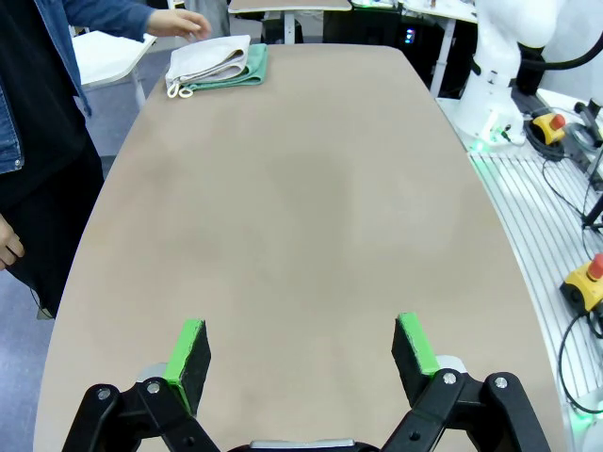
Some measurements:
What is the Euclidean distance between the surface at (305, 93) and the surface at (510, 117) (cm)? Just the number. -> 52.0
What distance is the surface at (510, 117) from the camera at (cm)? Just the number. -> 70.9
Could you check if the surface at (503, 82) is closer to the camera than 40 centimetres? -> No.
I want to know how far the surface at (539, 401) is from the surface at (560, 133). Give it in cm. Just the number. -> 80.2
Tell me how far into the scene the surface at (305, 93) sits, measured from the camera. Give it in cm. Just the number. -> 62.7
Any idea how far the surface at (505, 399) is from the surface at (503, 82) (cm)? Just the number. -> 79.4
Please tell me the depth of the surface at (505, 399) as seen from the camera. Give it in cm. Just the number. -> 7.6
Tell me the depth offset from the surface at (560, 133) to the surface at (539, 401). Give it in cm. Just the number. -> -45.7
